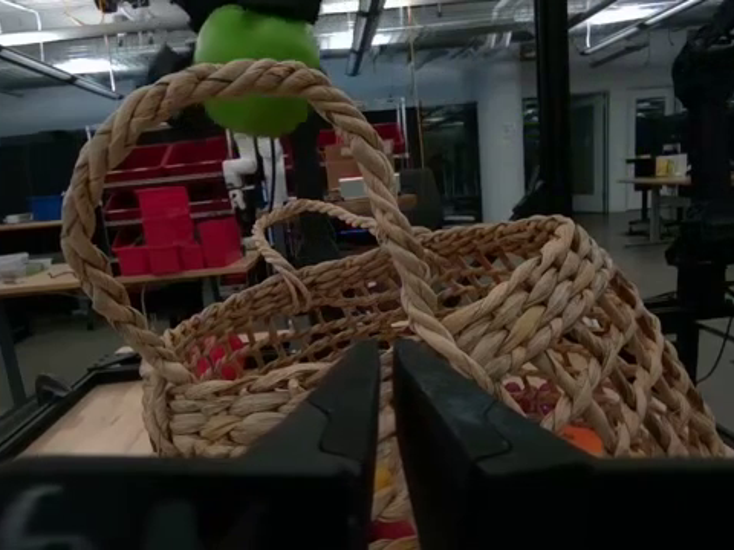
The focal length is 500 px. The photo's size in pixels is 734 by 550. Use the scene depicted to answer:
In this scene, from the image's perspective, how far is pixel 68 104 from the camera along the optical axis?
15.791 feet

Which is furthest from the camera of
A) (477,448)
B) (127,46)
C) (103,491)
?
(127,46)

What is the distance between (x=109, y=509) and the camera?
0.032 m

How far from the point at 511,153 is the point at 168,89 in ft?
17.520

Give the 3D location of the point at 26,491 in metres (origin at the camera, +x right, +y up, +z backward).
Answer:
(-0.023, -0.014, -0.032)

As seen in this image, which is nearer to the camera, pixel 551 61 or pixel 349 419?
pixel 349 419

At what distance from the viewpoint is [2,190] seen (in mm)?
4648

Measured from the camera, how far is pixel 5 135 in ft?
15.610

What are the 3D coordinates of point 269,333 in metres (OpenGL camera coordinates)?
(-0.063, -0.038, -0.320)

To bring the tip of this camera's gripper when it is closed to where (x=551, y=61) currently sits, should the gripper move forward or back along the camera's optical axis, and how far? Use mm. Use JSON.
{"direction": "forward", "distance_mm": 551}

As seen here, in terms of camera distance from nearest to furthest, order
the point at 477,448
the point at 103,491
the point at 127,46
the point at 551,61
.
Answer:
1. the point at 103,491
2. the point at 477,448
3. the point at 551,61
4. the point at 127,46

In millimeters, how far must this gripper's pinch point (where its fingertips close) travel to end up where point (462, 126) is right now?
5327

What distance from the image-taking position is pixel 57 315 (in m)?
4.245

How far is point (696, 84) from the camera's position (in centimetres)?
73.8

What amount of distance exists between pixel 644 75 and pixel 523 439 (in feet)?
20.117

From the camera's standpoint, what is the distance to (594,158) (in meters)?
5.242

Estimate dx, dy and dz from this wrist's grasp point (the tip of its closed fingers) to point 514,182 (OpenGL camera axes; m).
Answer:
(1.499, 0.967, -5.024)

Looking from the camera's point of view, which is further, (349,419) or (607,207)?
(607,207)

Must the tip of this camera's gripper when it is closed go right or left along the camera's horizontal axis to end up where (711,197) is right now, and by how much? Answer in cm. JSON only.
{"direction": "right", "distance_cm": 47.3}

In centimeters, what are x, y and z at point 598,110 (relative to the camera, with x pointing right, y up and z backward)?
(237.3, 168.8, -515.7)

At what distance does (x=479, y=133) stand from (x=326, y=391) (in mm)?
5382

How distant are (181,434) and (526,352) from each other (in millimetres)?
111

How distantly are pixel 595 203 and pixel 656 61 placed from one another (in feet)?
4.980

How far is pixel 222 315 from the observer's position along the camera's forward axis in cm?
29.3

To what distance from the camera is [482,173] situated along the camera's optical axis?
514.6 cm

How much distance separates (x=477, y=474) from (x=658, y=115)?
6.068m

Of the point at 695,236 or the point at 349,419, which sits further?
the point at 695,236
